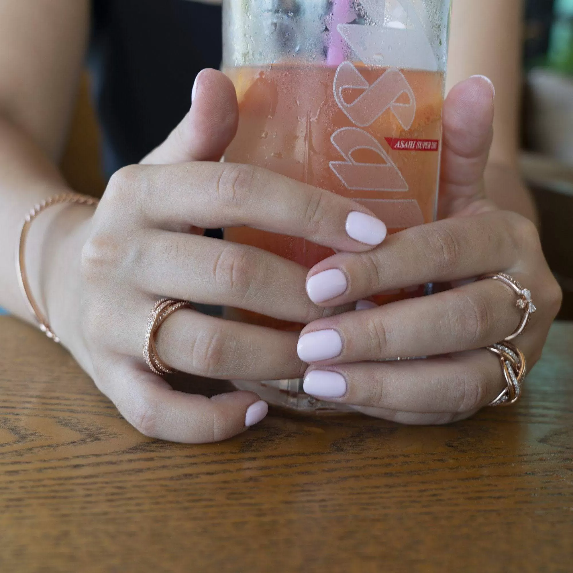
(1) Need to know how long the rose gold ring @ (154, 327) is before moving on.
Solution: 2.1 cm
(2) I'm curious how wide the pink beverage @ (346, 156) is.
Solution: 6.1 cm
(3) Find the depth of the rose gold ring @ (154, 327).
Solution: 26.9 cm
